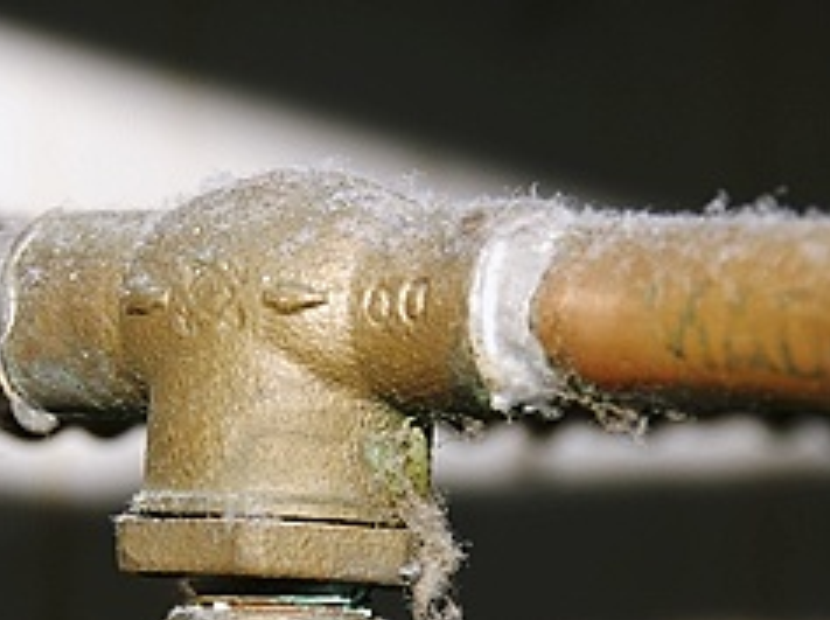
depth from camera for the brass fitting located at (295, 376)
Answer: 14.1 inches
